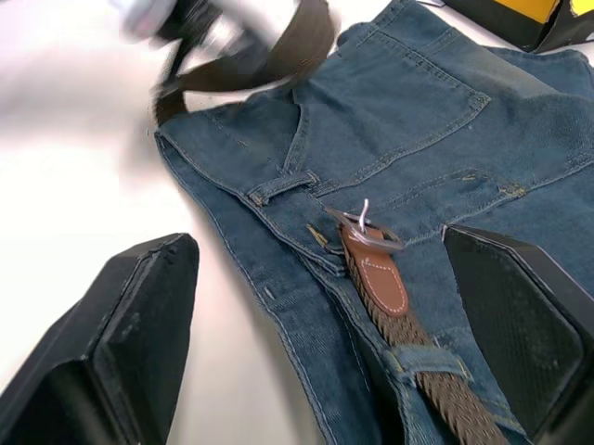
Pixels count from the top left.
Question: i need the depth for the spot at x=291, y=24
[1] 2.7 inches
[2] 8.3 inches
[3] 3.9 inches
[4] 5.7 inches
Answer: 2

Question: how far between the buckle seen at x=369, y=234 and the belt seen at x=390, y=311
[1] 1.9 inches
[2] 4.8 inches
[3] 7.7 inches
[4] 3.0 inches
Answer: 1

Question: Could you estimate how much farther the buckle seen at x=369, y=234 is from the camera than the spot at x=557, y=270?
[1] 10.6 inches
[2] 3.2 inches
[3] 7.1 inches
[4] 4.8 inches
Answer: 4

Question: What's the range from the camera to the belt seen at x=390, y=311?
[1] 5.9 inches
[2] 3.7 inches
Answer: 1

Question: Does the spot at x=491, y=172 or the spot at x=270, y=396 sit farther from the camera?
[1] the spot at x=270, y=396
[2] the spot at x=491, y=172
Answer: 2

